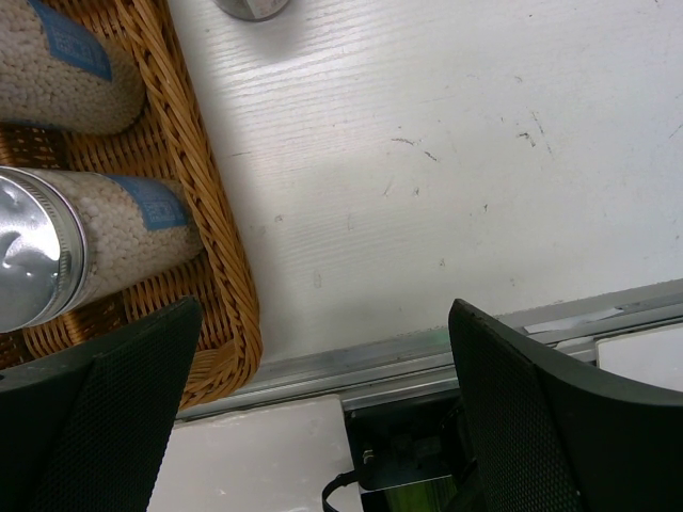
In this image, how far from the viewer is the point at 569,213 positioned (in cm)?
30.1

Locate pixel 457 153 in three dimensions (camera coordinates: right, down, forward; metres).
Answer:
(0.081, -0.076, 0.291)

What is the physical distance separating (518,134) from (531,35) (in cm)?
6.4

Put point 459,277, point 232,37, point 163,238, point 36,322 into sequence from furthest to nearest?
point 459,277, point 232,37, point 163,238, point 36,322

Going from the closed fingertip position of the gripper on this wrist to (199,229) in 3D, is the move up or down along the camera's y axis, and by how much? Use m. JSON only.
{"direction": "up", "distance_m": 0.036}

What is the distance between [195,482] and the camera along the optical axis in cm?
33.5

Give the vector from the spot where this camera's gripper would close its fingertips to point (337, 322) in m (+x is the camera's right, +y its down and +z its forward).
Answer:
(0.003, 0.029, 0.165)

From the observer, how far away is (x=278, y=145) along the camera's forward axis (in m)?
0.29

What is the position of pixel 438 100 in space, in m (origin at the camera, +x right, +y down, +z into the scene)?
(0.065, -0.110, 0.283)

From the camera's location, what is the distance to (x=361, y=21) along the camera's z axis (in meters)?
0.27

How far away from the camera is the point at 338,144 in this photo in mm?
288

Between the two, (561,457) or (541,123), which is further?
(541,123)

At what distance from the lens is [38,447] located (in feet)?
0.23

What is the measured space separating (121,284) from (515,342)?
167 millimetres

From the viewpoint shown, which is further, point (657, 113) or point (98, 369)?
point (657, 113)

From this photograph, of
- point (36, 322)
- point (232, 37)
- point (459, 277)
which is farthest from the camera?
point (459, 277)

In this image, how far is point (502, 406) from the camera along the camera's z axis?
0.10m

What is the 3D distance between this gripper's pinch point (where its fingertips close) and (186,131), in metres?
0.14

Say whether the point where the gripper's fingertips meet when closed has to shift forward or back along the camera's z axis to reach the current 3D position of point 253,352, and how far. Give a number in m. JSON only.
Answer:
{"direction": "forward", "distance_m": 0.105}

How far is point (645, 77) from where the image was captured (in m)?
0.28

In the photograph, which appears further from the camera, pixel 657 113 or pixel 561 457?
pixel 657 113

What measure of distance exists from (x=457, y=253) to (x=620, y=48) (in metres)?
0.17

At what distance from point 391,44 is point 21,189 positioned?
229 mm

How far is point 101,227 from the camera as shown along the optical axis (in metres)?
0.16

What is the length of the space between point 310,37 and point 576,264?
249 mm

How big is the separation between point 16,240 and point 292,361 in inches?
8.38

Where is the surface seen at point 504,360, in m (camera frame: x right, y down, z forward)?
(0.039, 0.023, 0.100)
